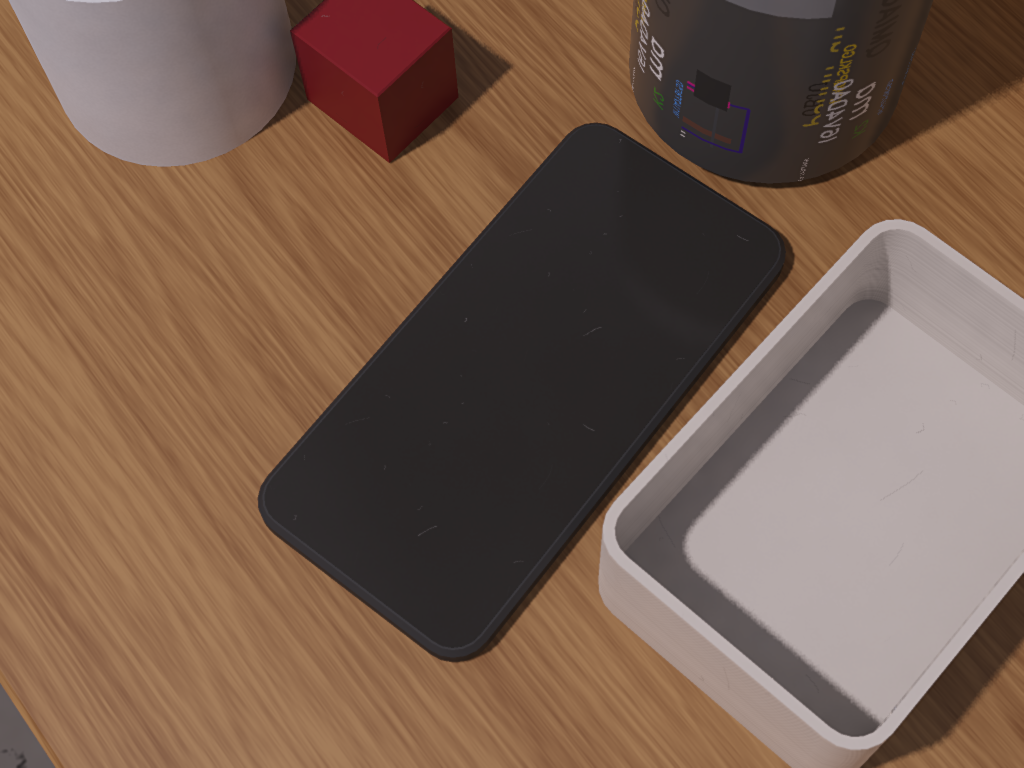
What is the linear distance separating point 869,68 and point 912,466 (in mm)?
102

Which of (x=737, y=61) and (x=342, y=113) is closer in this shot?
(x=737, y=61)

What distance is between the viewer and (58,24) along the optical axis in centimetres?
40.3

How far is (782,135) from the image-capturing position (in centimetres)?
42.4

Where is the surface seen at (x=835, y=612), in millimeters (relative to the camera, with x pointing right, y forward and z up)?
(80, 400, -57)

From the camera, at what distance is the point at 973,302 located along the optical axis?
40.2 cm

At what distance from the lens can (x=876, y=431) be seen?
1.376ft

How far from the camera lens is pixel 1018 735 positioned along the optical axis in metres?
0.390

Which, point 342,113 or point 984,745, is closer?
point 984,745

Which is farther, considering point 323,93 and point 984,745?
point 323,93

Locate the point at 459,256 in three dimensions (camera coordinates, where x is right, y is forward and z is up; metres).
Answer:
(-0.015, 0.446, 0.035)

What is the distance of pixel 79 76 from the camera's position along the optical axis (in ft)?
1.393

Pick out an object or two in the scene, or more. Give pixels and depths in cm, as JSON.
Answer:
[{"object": "phone", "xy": [521, 389], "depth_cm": 42.1}]

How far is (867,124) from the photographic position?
434 millimetres

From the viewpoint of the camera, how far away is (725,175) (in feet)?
1.467

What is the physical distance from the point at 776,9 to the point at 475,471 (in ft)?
0.445

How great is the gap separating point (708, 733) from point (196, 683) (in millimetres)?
127

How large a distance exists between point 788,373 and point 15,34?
9.79 inches
